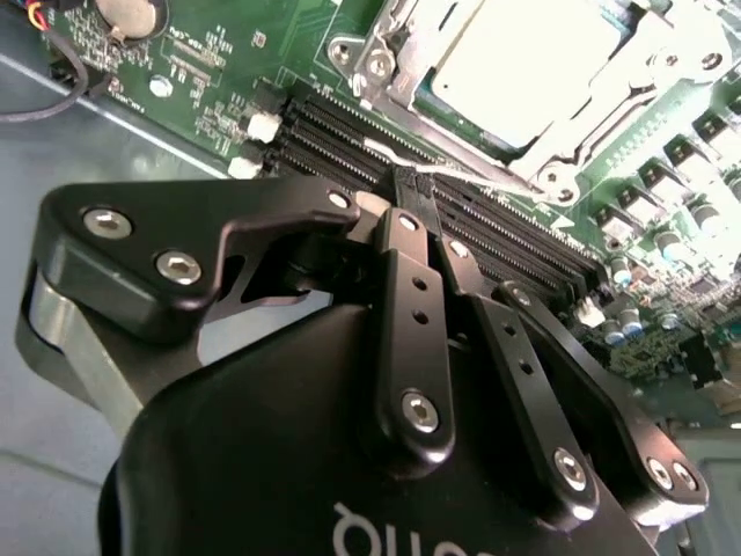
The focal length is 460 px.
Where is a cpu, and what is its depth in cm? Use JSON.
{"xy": [527, 52], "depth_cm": 13.3}
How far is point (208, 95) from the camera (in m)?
0.167
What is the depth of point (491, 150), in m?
0.161
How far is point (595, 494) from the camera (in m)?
0.073
